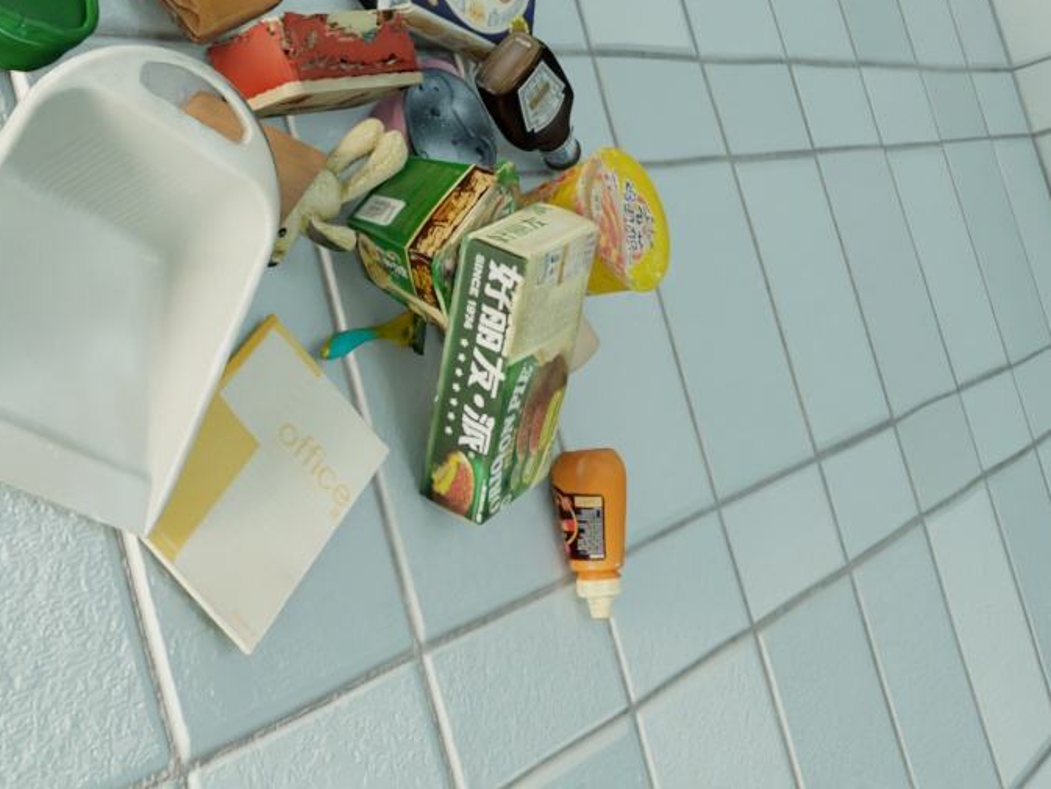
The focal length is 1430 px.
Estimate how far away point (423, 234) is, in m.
1.09
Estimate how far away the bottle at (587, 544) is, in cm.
127.6
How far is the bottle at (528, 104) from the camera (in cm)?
134.8
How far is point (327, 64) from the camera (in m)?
1.10
